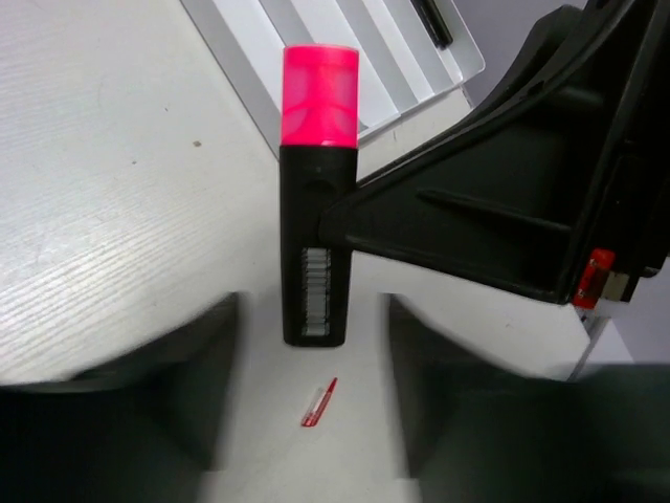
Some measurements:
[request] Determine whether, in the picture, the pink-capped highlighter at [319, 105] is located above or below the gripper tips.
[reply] above
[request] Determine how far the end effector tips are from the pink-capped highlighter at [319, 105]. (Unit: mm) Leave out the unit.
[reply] 68
